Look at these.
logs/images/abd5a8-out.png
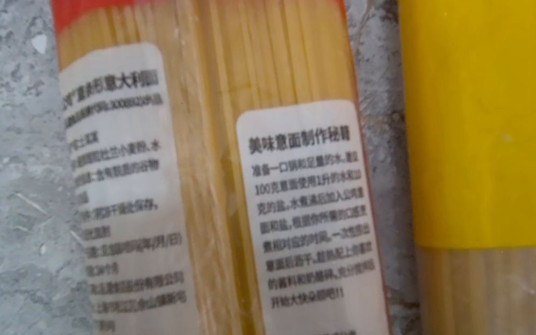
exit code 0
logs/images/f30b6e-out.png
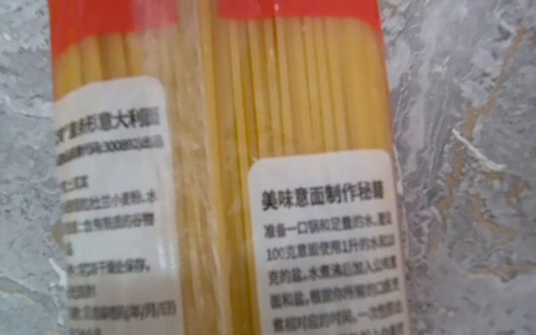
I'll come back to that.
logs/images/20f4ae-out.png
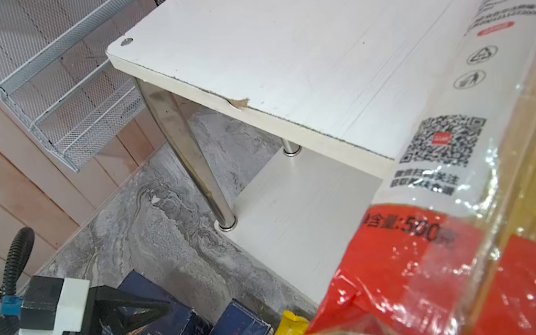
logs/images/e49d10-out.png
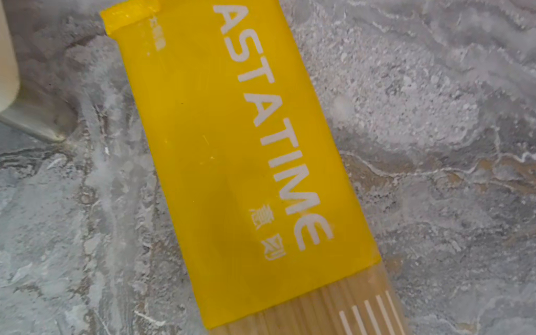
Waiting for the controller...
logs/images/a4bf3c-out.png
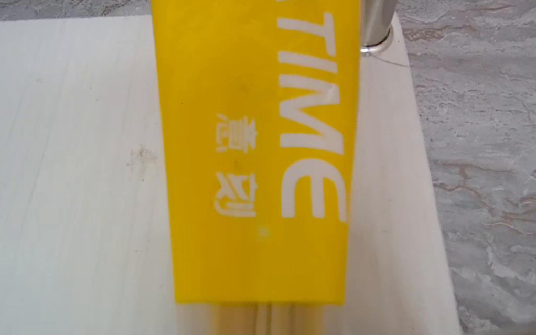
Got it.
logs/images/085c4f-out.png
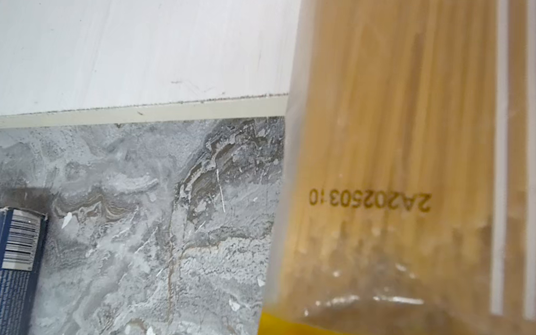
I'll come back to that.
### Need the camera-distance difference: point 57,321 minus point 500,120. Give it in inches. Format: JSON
{"estimate_in": 6.0}

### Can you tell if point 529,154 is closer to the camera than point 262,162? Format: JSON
{"estimate": true}

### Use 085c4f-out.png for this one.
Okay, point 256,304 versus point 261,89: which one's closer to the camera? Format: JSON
{"estimate": "point 261,89"}

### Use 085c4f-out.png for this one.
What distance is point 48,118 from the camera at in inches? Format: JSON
{"estimate_in": 8.0}

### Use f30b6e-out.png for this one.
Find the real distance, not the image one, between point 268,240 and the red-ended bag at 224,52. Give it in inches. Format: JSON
{"estimate_in": 1.4}

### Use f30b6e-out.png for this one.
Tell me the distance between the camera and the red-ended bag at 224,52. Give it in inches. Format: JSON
{"estimate_in": 2.9}

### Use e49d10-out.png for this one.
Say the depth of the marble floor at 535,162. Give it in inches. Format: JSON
{"estimate_in": 6.7}

